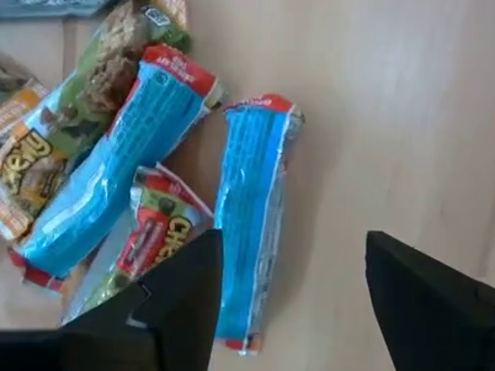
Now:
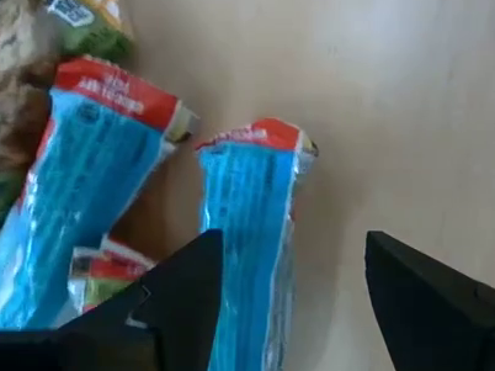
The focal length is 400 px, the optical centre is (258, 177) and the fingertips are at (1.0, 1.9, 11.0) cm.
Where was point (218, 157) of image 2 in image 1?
[238, 113]
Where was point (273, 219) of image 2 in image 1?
[270, 154]
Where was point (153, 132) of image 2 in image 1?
[198, 96]
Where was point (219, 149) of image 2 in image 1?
[239, 109]
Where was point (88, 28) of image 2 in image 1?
[166, 27]
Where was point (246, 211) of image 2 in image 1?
[253, 147]
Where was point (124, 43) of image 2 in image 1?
[187, 39]
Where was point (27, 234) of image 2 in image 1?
[110, 152]
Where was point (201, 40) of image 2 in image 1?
[234, 41]
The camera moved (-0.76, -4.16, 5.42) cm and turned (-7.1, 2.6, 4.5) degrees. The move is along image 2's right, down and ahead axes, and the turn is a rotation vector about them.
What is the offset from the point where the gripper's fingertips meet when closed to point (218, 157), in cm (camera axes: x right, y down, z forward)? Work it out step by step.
Same point in image 1: (238, 113)
Lens distortion: small
Corrected for the turn = (238, 113) rotated by (7.1, -2.6, -4.5) degrees = (212, 63)
Disparity in y = 63 - 157 = -94 px
Pixels from centre = 63 - 177 = -114 px
Depth = (focal length × move down - pixels from centre × move ahead) / disparity = (400 × (-4.16) - (-114) × 5.42) / (-94) = (-1664 - (-617.88)) / (-94) = -1046.12 / (-94) = 11.1 cm
Right of the camera = (x - centre x) × depth / focal length = (218 - 258) × 11.1 / 400 = -1.1 cm
Down from the camera = (y - centre y) × depth / focal length = (157 - 177) × 11.1 / 400 = -0.6 cm
Offset = (right, down, depth) - fingertips = (-1.1, -0.6, 11.1) - (1.0, 1.9, 11.0) = (-2.1, -2.5, 0.1) cm
Is that point where the fingertips would close? no
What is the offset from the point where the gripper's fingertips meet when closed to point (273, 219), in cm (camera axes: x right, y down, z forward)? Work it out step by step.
Same point in image 1: (270, 154)
Lens distortion: small
Corrected for the turn = (270, 154) rotated by (7.1, -2.6, -4.5) degrees = (248, 104)
Disparity in y = 104 - 219 = -115 px
Pixels from centre = 104 - 177 = -73 px
Depth = (focal length × move down - pixels from centre × move ahead) / disparity = (400 × (-4.16) - (-73) × 5.42) / (-115) = (-1664 - (-395.66)) / (-115) = -1268.34 / (-115) = 11.0 cm
Right of the camera = (x - centre x) × depth / focal length = (273 - 258) × 11.0 / 400 = 0.4 cm
Down from the camera = (y - centre y) × depth / focal length = (219 - 177) × 11.0 / 400 = 1.2 cm
Offset = (right, down, depth) - fingertips = (0.4, 1.2, 11.0) - (1.0, 1.9, 11.0) = (-0.6, -0.7, 0.0) cm
Is that point where the fingertips would close? yes
